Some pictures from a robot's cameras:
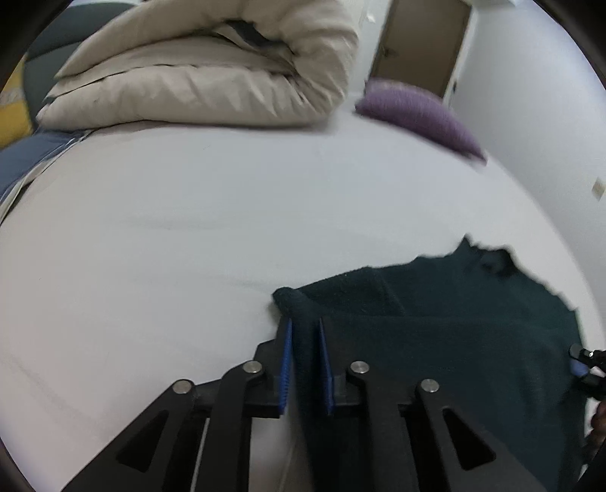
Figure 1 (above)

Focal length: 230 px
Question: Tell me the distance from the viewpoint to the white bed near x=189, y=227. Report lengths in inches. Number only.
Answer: 7.0

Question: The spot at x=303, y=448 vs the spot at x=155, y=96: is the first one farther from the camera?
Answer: nope

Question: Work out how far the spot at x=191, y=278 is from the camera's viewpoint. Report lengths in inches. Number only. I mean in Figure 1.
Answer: 5.9

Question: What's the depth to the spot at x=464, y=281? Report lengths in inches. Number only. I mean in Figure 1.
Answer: 6.6

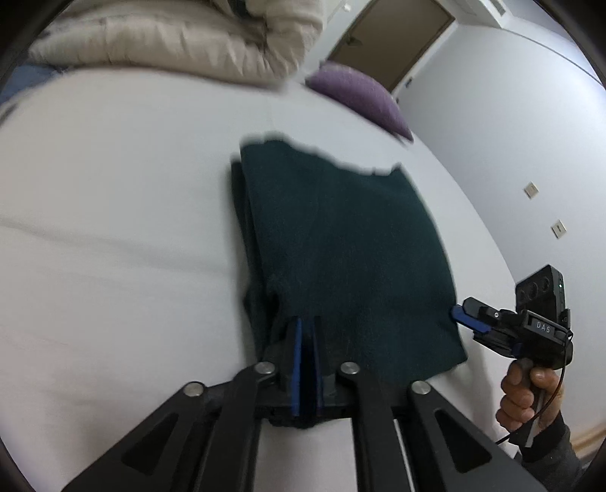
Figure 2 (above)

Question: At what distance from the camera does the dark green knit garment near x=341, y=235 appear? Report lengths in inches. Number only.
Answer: 7.1

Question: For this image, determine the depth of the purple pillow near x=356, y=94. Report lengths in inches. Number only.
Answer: 22.8

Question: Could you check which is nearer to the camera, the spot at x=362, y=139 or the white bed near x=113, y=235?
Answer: white bed near x=113, y=235

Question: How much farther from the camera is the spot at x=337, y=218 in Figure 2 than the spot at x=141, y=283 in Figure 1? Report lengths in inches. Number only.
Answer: 2.0

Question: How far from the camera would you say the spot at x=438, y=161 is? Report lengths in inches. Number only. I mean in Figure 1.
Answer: 15.7

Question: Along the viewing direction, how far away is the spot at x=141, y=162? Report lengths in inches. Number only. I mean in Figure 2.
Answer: 6.3

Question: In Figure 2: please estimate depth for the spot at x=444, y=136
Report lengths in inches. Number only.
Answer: 56.8

